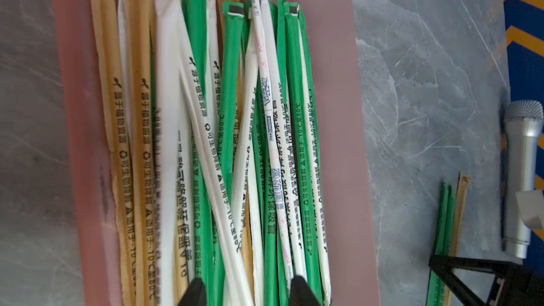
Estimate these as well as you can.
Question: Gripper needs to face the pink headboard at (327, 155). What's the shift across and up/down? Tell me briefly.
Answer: This image doesn't seem to have a pink headboard in it.

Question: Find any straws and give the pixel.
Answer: (227, 131)

